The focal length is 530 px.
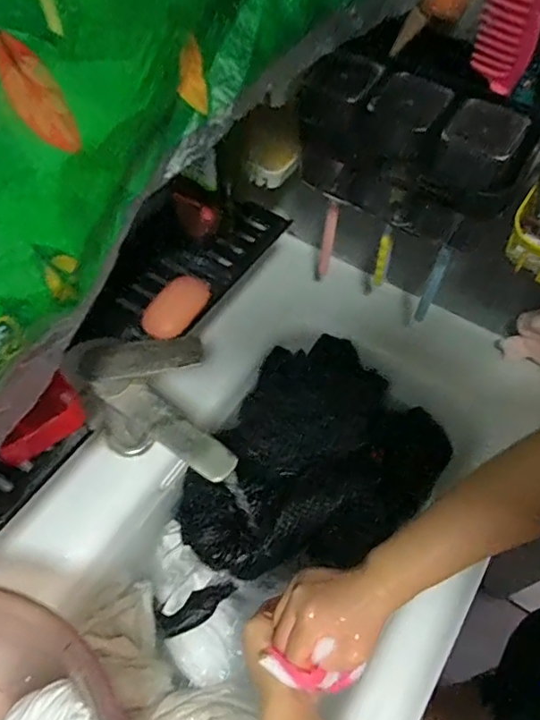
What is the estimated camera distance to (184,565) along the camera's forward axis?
617 mm

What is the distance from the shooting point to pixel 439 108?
1.597 feet

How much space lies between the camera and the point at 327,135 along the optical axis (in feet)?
1.815

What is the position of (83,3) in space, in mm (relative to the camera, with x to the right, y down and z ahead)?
(-81, -154, 249)

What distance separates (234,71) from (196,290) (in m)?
0.262

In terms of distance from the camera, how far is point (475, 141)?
48.2 cm

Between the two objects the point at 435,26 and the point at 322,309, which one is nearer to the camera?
the point at 435,26

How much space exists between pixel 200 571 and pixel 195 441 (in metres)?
0.202

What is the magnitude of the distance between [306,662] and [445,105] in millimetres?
488

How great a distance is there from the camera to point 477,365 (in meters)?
0.721

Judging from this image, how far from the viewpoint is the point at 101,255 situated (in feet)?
1.076

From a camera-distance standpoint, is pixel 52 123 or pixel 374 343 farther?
pixel 374 343

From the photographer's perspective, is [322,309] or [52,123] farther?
[322,309]

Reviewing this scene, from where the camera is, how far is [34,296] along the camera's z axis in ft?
0.897

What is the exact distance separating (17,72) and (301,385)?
0.560m

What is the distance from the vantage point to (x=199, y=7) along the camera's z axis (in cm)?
33.3

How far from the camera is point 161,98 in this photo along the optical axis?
0.342 meters

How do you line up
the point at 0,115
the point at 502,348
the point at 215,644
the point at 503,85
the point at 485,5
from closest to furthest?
the point at 0,115 → the point at 485,5 → the point at 503,85 → the point at 215,644 → the point at 502,348

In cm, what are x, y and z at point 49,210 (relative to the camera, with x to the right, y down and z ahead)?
(-10.8, -7.2, 27.0)

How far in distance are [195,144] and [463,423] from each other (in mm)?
532

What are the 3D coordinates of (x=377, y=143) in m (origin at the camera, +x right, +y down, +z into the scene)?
(0.104, -0.205, 0.530)

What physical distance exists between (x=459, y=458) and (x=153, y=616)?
1.476ft

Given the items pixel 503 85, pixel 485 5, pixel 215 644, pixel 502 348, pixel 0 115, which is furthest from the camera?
pixel 502 348
